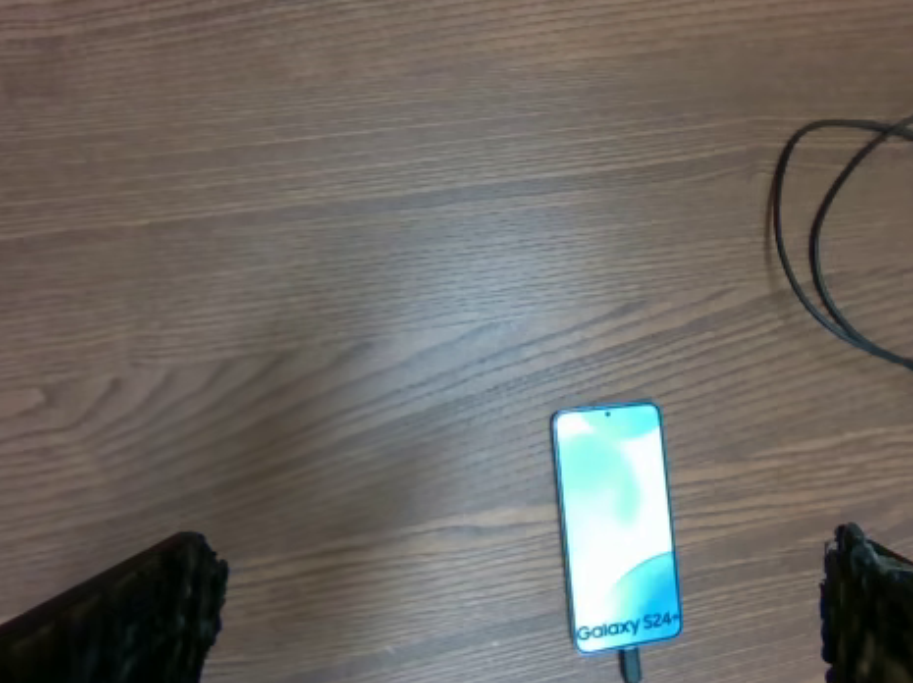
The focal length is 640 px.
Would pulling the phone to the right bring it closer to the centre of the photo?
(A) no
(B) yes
A
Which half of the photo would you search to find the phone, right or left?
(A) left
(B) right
B
